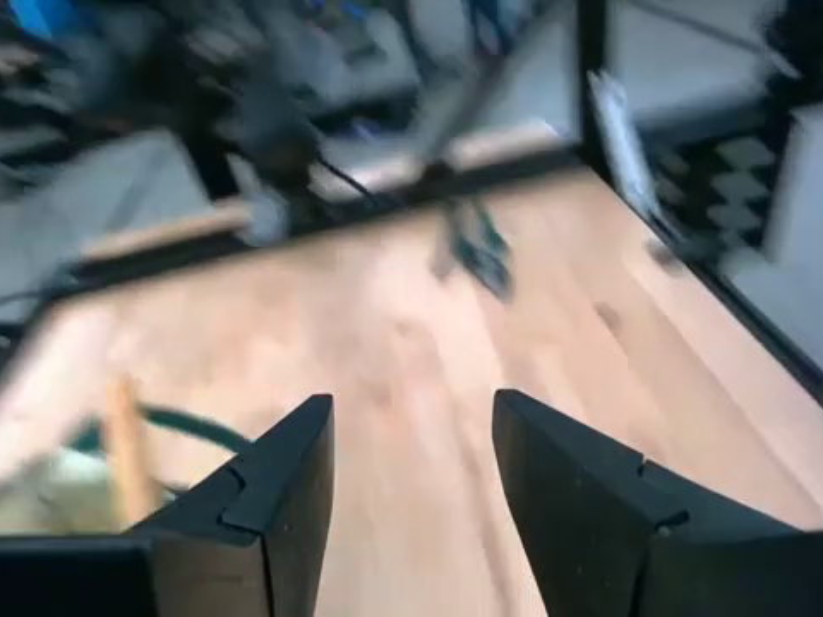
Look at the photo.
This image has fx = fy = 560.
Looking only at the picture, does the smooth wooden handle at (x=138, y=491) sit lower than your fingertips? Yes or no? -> yes
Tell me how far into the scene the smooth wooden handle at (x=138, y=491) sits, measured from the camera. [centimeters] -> 25.3
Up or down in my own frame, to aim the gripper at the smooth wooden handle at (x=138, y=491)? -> down
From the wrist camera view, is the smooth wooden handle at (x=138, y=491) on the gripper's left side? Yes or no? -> yes
